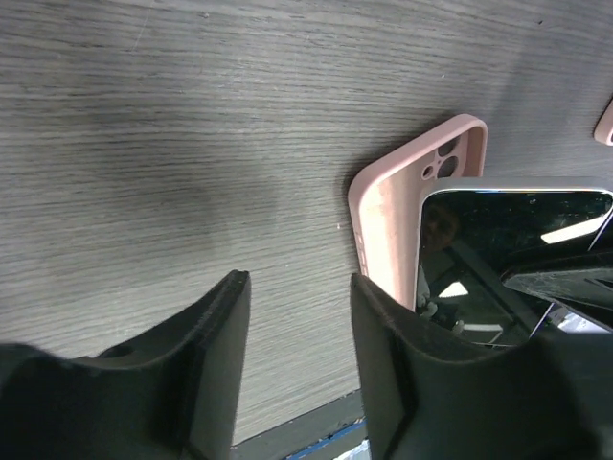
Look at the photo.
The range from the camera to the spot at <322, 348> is 249 mm.
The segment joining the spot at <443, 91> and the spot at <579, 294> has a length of 122 mm.
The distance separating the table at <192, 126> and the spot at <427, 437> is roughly 111 mm.
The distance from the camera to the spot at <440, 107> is 183 mm.
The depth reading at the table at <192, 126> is 125 mm.
